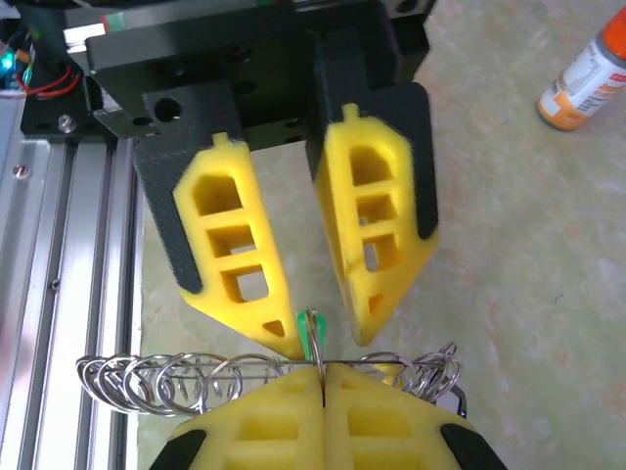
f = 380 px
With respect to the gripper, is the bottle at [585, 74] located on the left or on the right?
right

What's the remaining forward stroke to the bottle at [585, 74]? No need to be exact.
32 centimeters

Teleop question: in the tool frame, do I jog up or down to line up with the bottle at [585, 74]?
up

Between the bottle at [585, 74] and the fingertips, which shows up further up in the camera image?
the bottle at [585, 74]

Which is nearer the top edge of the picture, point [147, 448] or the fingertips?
the fingertips

